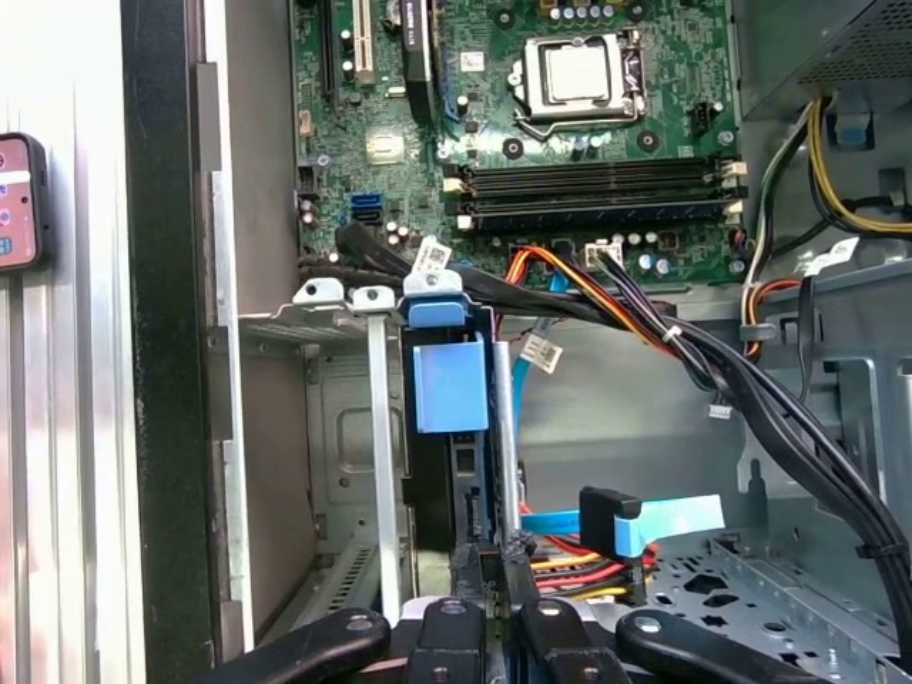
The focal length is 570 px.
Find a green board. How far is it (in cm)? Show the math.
Pixel: (686, 39)
Edges: (298, 136), (736, 136)
Apparent size = 736 - 298 = 438 px
Physical size ~ 24.4 cm
Depth = focal length * physical size / apparent size = 570 * 24.4 / 438 = 31.8 cm
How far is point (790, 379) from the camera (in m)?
0.256
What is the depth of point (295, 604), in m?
0.251
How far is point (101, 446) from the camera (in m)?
0.327
